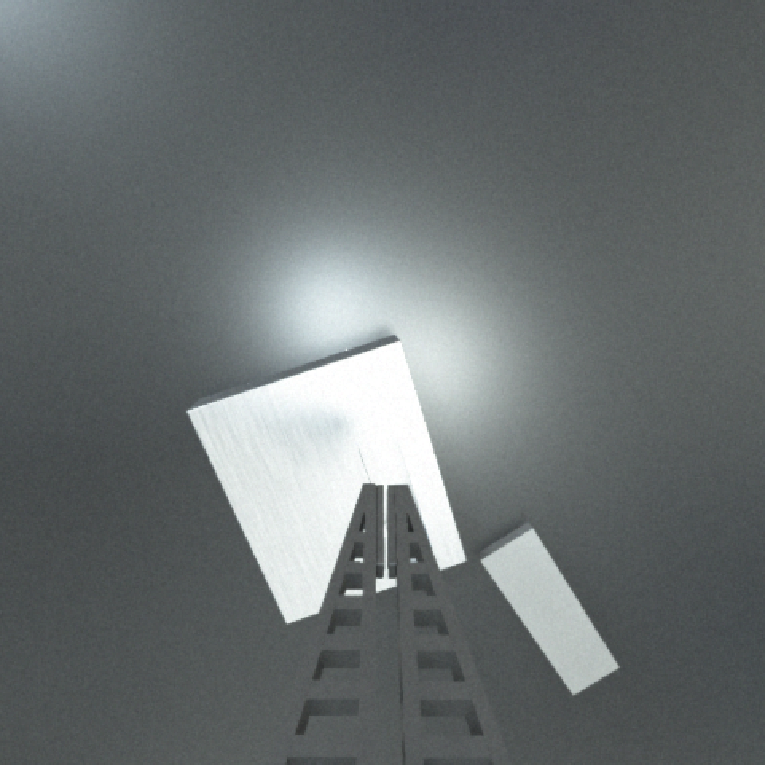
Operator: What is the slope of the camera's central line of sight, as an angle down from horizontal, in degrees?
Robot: 74°
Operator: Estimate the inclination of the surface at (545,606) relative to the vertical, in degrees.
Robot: 90°
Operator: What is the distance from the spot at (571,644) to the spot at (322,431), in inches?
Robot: 8.1 in
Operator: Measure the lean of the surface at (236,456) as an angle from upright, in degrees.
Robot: 90°
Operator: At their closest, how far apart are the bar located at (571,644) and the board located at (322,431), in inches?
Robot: 0.6 in
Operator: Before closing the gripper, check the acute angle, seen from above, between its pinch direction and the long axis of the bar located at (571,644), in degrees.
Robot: 56°
